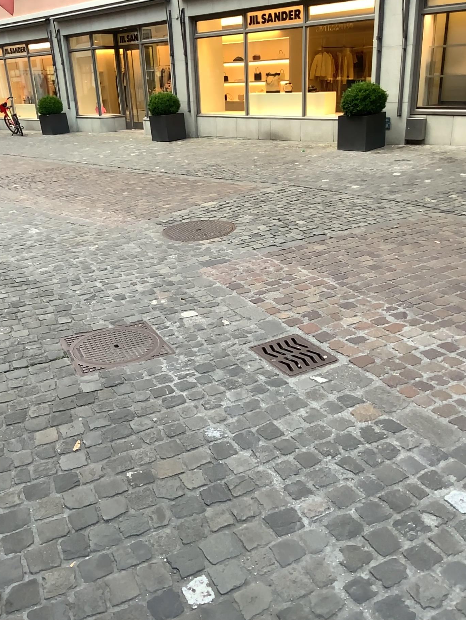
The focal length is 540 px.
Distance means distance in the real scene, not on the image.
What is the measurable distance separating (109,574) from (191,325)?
179cm

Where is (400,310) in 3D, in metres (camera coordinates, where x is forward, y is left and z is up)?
(3.24, -1.00, 0.00)

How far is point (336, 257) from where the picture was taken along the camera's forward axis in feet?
13.9

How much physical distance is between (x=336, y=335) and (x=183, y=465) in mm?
1311

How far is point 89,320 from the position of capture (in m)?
3.34

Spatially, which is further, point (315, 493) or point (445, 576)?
point (315, 493)

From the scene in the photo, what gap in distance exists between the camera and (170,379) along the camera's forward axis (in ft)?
8.67

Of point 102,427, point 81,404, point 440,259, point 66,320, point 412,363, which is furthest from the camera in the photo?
point 440,259

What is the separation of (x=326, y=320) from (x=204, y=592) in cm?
194

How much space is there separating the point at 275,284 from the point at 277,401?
1.51 m

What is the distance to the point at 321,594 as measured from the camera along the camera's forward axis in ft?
4.90

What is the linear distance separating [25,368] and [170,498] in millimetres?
1279

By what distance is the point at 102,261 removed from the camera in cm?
443

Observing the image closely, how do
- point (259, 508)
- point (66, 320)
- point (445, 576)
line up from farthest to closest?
point (66, 320), point (259, 508), point (445, 576)

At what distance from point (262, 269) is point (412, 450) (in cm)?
227

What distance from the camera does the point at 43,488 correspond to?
192cm

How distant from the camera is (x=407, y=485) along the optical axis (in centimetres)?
185

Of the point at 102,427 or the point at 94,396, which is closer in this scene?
the point at 102,427

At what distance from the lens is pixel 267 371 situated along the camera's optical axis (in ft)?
8.78

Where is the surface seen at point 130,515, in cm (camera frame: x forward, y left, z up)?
(179, 34, -68)

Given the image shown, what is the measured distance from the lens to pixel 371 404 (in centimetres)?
234

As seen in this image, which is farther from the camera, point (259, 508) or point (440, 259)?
point (440, 259)

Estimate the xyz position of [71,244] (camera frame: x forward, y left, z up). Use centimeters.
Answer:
(494, 148, 60)
